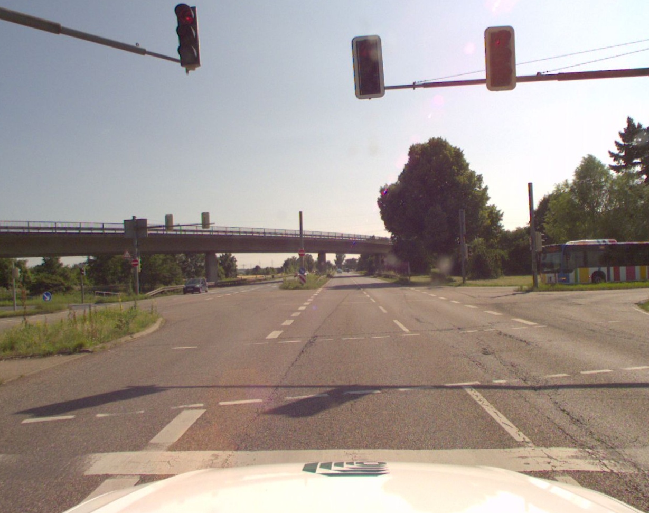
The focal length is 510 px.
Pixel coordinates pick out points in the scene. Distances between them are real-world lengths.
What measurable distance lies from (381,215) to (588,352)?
47.7m

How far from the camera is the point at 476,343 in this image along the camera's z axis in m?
10.1

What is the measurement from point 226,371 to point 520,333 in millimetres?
6864

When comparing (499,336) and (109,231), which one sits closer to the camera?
(499,336)

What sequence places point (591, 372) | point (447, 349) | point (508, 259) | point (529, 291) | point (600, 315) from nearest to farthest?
point (591, 372) < point (447, 349) < point (600, 315) < point (529, 291) < point (508, 259)

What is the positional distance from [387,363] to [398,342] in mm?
2438

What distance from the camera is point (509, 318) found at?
1446 centimetres

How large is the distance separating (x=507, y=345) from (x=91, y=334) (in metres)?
8.52

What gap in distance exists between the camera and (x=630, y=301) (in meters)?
19.6

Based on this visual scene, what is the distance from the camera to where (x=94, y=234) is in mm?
54869

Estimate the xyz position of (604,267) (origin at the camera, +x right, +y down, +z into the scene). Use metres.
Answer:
(18.20, 0.69, 32.80)

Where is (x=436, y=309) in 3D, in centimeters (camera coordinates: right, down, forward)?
(410, 192, 1841)

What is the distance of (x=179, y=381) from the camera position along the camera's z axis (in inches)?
288

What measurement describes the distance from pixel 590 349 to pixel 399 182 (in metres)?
47.6

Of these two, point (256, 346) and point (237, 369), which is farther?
point (256, 346)

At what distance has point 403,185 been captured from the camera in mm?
52222

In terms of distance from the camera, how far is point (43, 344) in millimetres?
10078

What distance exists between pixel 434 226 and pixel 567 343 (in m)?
40.5

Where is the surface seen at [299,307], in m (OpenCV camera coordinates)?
(-1.05, 2.13, 21.31)

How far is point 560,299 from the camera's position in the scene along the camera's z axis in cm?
2184

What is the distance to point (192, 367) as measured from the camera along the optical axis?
8294mm

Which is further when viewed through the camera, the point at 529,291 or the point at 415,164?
the point at 415,164

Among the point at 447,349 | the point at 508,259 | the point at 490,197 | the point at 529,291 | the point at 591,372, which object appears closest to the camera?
the point at 591,372
